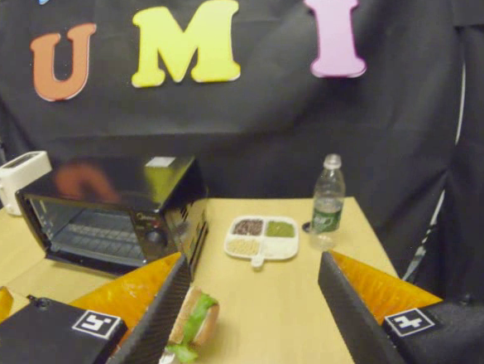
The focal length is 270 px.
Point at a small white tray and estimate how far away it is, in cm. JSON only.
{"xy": [257, 247], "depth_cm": 51.9}
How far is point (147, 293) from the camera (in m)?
0.096
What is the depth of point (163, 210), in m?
0.361
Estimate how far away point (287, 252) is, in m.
0.501
